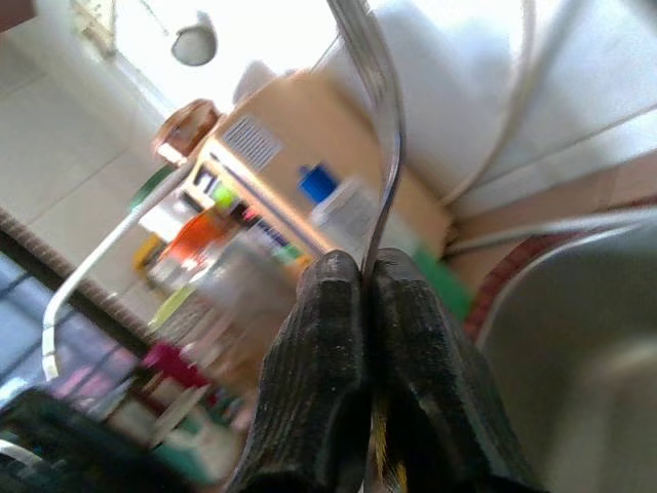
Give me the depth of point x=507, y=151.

427 mm

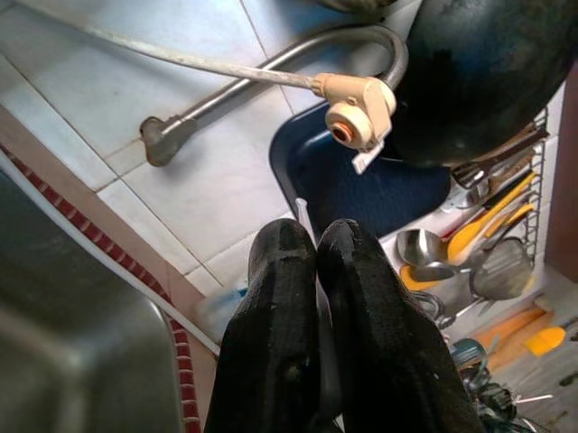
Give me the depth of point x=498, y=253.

803 mm

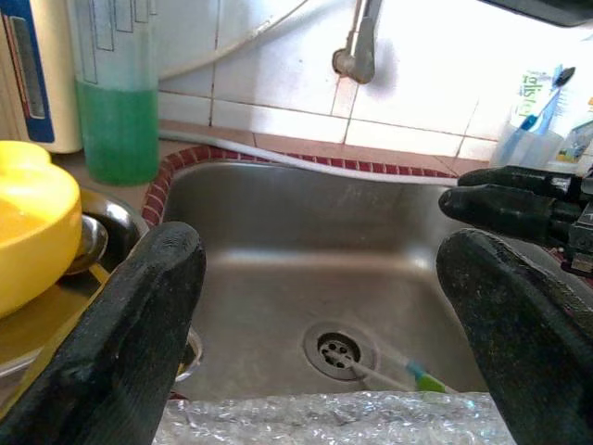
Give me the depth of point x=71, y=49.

269 mm

